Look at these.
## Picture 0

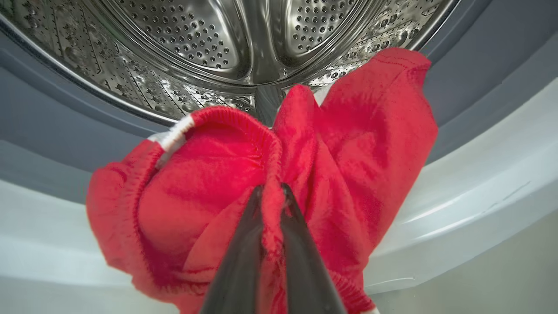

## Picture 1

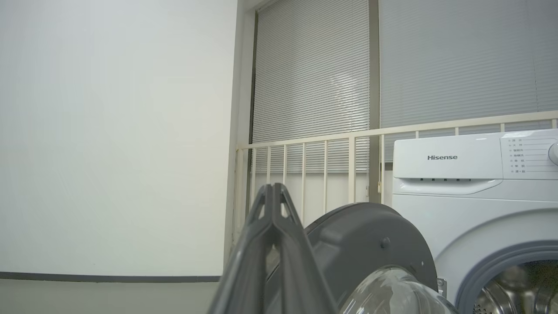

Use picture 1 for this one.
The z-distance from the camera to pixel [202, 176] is 137 cm.
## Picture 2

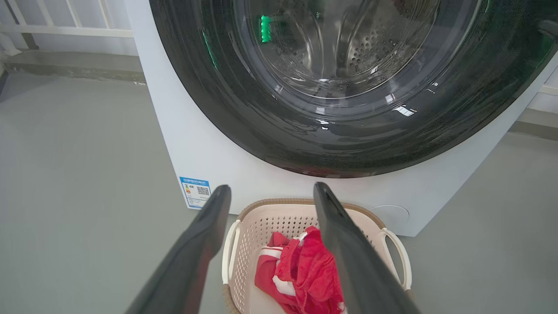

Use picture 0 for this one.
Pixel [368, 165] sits 11 cm from the camera.
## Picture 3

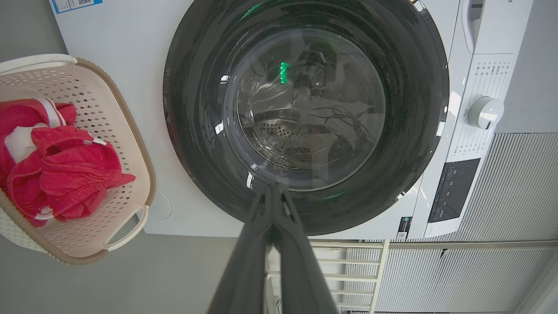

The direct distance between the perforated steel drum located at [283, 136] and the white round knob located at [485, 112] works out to 33 cm.
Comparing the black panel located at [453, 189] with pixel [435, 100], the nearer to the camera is pixel [435, 100].
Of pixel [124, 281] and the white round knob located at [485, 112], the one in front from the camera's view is the white round knob located at [485, 112].
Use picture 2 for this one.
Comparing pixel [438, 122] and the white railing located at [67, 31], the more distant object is the white railing located at [67, 31].
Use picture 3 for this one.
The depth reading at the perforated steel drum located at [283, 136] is 42 cm.
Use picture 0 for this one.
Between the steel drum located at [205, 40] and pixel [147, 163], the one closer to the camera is pixel [147, 163].
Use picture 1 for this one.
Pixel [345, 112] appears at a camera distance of 121 cm.
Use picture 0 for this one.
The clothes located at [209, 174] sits 10 cm from the camera.
